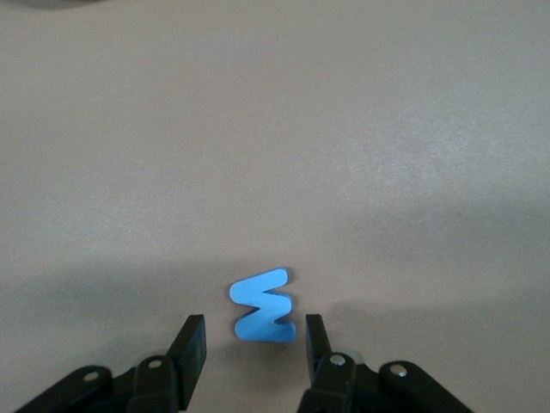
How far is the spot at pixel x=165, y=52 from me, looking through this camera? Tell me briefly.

Maybe 192 mm.

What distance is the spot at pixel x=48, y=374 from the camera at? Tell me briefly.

Depth: 187 mm.

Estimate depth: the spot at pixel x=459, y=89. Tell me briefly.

185 mm, roughly.

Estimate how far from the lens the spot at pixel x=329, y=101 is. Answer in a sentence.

I'd estimate 187 mm.

